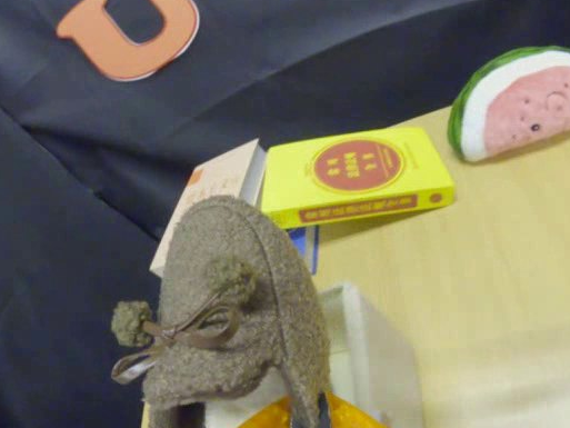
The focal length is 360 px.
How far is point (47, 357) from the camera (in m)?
0.64
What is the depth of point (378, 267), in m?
0.47
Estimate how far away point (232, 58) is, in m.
0.64
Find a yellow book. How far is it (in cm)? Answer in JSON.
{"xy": [357, 175], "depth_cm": 49.0}
